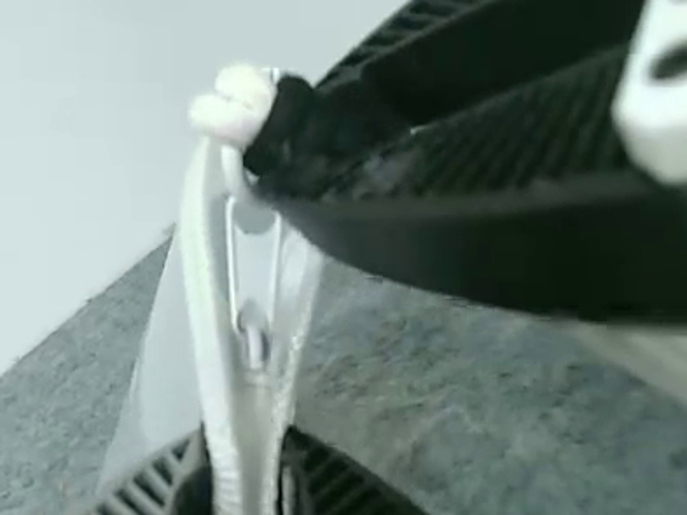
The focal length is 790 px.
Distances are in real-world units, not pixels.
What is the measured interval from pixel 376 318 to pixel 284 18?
269 mm

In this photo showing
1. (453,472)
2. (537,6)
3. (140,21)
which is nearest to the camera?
(537,6)

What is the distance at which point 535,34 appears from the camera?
4.77 inches

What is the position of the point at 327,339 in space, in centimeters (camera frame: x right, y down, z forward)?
(-0.6, 3.3, 31.9)

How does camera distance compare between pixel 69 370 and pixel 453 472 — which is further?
pixel 69 370

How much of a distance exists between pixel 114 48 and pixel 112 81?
19 millimetres

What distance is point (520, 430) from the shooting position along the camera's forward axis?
0.850ft

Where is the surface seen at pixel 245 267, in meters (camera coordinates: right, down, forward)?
(-0.018, 0.002, 0.143)

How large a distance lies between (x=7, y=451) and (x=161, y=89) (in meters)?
0.23

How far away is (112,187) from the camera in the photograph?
0.49 meters

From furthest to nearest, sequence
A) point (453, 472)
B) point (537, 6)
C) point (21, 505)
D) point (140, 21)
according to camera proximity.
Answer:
point (140, 21) > point (21, 505) > point (453, 472) > point (537, 6)

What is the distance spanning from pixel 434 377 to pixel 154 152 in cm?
28.3

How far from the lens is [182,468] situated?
4.38 inches

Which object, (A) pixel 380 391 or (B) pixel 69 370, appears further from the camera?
(B) pixel 69 370

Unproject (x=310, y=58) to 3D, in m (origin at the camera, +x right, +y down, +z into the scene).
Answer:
(-0.022, -0.131, 0.530)

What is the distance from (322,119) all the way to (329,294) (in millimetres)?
210

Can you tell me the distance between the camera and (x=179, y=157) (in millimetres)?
505

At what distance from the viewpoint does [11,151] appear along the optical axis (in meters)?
0.45

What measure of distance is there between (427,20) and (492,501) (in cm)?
16.7

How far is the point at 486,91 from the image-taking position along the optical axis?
0.13 metres

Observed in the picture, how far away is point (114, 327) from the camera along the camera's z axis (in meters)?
0.41

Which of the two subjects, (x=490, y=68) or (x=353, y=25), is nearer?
(x=490, y=68)

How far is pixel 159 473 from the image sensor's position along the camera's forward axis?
11.0 centimetres
